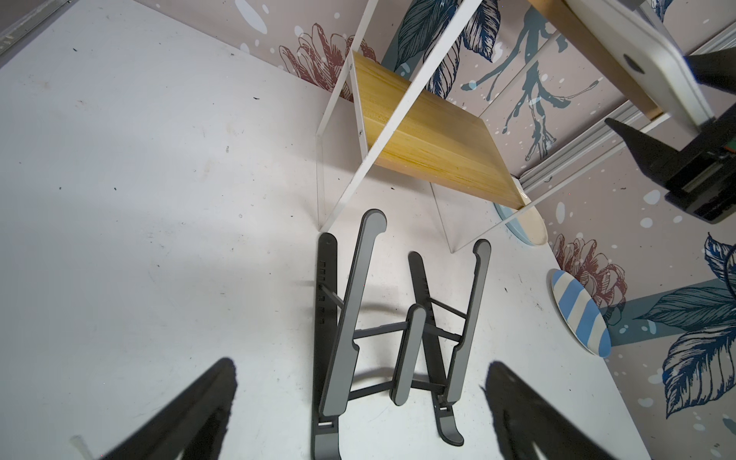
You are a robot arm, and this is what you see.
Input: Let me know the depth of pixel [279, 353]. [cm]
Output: 29.3 cm.
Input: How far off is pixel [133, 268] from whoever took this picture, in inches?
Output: 10.5 in.
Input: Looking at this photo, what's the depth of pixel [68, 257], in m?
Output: 0.246 m.
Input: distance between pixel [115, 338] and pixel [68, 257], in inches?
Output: 3.5 in.
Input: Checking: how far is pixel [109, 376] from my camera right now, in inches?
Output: 8.7 in.
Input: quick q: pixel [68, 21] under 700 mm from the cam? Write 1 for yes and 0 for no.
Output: 1
